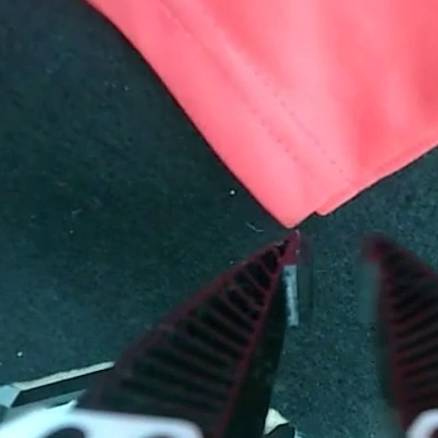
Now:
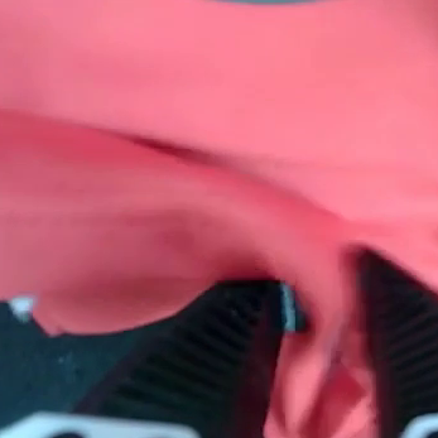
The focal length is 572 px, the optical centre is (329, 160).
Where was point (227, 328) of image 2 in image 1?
on the gripper
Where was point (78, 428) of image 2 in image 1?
on the gripper
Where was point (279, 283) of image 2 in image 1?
moved
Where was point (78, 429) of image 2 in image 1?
on the gripper
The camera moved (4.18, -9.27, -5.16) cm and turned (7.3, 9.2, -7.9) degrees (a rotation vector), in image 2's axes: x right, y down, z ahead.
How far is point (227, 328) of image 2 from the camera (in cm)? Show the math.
Same point in image 1: it moves with the camera, so can't triangulate
Depth by eye ≈ 9.7 cm
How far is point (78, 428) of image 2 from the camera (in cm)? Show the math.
Same point in image 1: it moves with the camera, so can't triangulate
Depth by eye ≈ 7.4 cm
